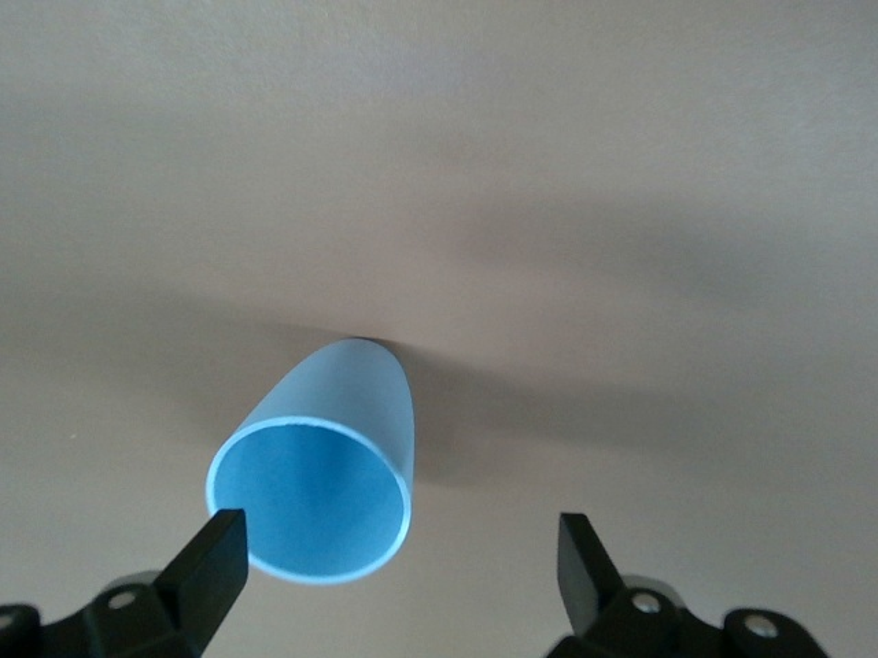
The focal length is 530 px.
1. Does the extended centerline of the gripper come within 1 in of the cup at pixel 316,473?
no
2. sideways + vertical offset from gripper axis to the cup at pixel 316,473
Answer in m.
0.050 m left / 0.022 m down.
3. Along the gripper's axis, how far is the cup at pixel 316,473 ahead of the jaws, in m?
0.096 m forward.
